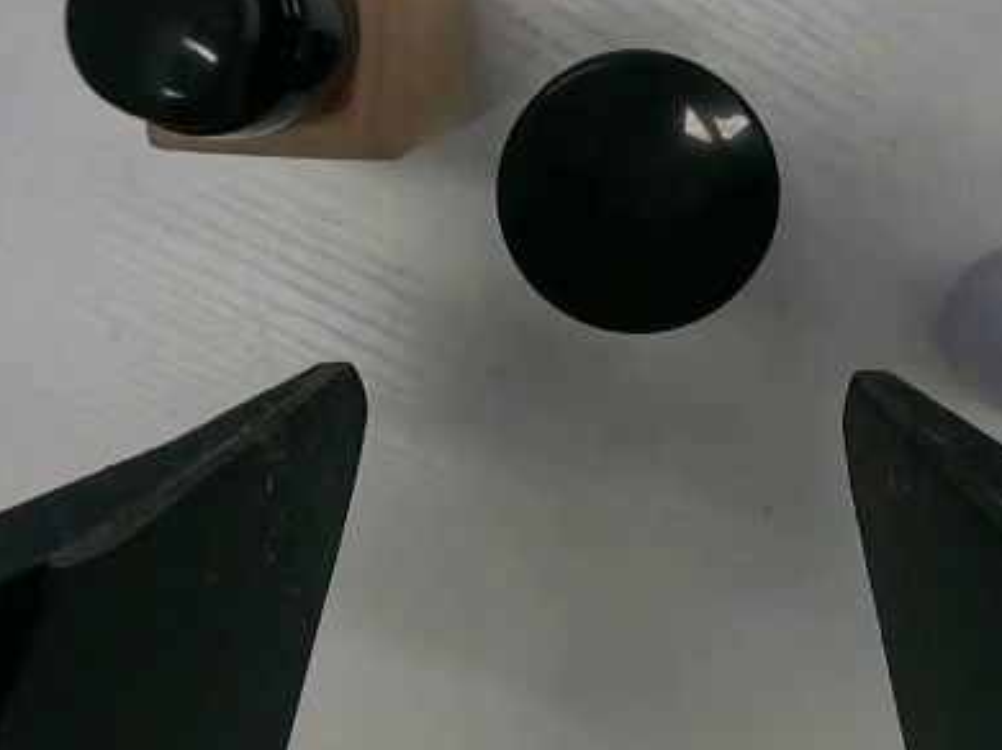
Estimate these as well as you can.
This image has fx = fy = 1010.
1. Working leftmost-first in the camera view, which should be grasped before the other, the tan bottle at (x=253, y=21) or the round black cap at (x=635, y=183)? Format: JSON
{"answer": "the tan bottle"}
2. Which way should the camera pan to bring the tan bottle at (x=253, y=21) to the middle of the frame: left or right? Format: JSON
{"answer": "left"}
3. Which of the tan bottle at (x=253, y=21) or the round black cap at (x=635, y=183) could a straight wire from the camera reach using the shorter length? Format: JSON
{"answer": "the tan bottle"}
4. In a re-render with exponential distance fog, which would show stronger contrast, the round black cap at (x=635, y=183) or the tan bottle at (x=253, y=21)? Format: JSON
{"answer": "the tan bottle"}
